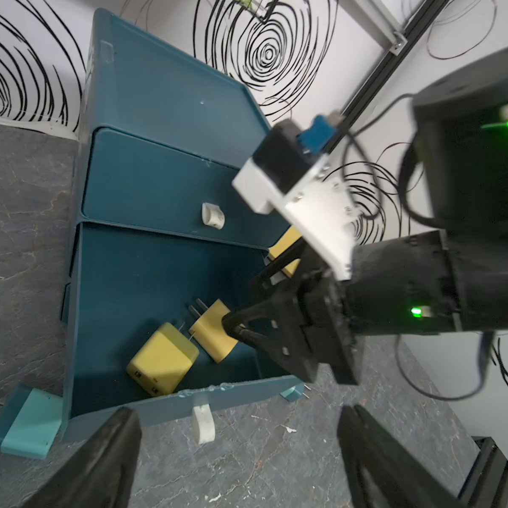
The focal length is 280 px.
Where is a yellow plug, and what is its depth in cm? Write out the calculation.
Position in the image: (163, 360)
Opposite edges: (144, 345), (182, 377)
Apparent span = √((182 - 144)² + (377 - 345)²) = 50 px
Real span ≈ 4.0 cm
Depth = focal length × real span / apparent span = 280 × 4.0 / 50 = 22.4 cm
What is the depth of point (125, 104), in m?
0.193
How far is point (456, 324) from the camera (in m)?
0.149
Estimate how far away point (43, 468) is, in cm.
23.2
